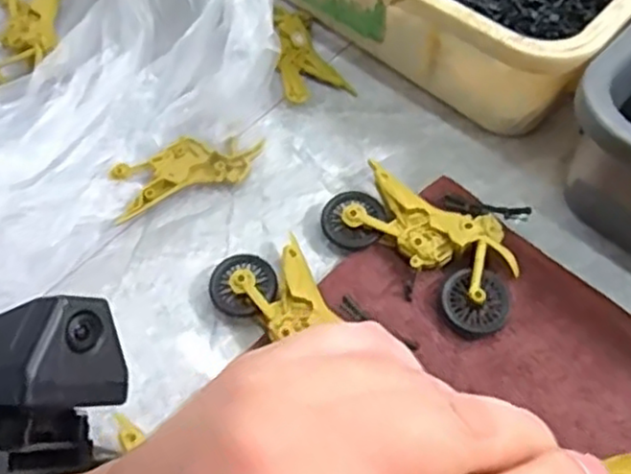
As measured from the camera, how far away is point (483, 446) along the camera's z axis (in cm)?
16.0

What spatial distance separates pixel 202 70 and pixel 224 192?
3.48 inches

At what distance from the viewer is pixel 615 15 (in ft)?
1.29

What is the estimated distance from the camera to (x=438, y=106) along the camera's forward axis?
48.1 cm

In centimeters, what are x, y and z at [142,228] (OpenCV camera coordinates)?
(-11.0, -0.6, 43.2)

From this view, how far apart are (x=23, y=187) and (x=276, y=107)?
6.94 inches

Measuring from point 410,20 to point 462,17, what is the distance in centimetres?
6.6

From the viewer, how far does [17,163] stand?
16.46 inches

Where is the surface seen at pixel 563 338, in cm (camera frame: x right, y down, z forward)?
(13.5, 5.3, 39.6)

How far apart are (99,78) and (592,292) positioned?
0.35 metres

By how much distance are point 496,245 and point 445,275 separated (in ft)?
0.11

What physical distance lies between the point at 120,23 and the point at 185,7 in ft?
0.17

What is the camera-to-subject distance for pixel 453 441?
0.16 meters

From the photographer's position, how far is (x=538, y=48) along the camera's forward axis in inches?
14.89

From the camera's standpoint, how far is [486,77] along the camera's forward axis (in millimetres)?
426

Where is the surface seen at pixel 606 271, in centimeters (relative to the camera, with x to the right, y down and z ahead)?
(17.1, 1.8, 42.2)

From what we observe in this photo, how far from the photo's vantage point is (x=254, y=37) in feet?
1.38

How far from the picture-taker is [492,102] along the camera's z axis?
441 millimetres
